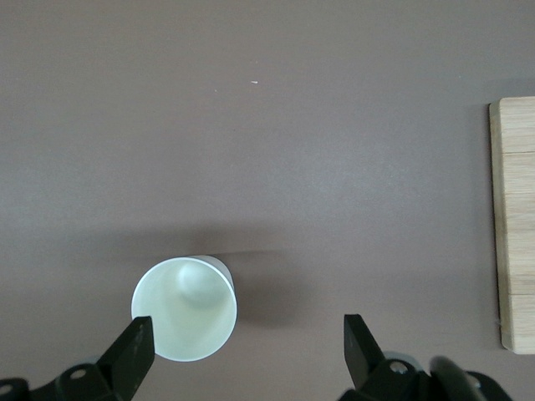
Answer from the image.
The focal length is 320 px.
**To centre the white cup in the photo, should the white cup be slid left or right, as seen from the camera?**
Right

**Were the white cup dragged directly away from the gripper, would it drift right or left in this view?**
Left

